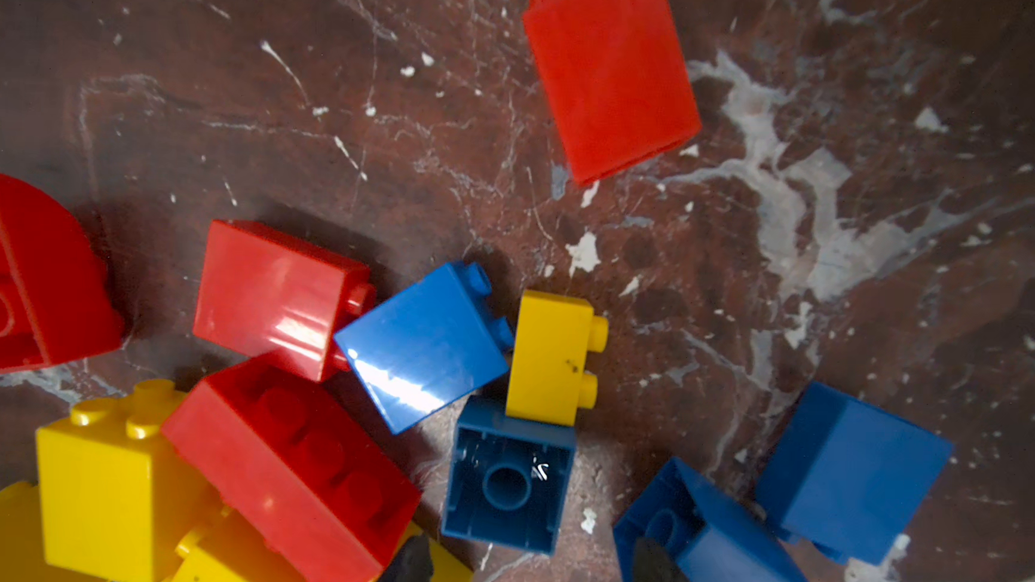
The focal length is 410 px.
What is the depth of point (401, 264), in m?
0.12
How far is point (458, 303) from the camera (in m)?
0.11
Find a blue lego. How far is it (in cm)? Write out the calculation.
Pixel: (427, 348)
Edge pixels: (365, 387), (489, 310)
Span in the image = sqrt((489 - 365)^2 + (387 - 310)^2) = 146 px
Physical span: about 4.0 cm
Distance from the camera = focal length * physical span / span in the image = 410 * 4.0 / 146 = 11.2 cm
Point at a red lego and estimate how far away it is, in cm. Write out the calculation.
Pixel: (598, 29)
Edge pixels: (544, 88), (679, 46)
Span in the image = sqrt((679 - 544)^2 + (88 - 46)^2) = 141 px
Physical span: about 3.2 cm
Distance from the camera = focal length * physical span / span in the image = 410 * 3.2 / 141 = 9.3 cm
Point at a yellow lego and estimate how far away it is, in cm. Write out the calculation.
Pixel: (562, 330)
Edge pixels: (547, 422), (568, 297)
Span in the image = sqrt((568 - 547)^2 + (422 - 297)^2) = 127 px
Physical span: about 3.3 cm
Distance from the camera = focal length * physical span / span in the image = 410 * 3.3 / 127 = 10.7 cm
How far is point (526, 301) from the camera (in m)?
0.11
